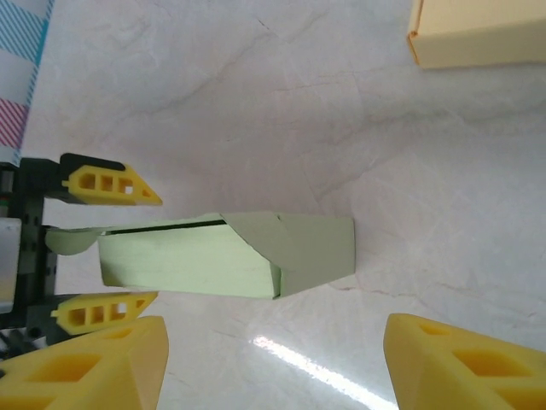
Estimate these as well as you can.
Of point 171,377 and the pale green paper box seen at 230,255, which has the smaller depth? The pale green paper box seen at 230,255.
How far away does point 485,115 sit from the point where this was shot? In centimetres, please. 20.6 centimeters.
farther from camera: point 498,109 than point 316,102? Nope.
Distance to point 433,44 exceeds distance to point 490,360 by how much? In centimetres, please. 12.7 centimeters.
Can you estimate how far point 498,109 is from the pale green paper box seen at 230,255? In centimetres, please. 18.3 centimeters.
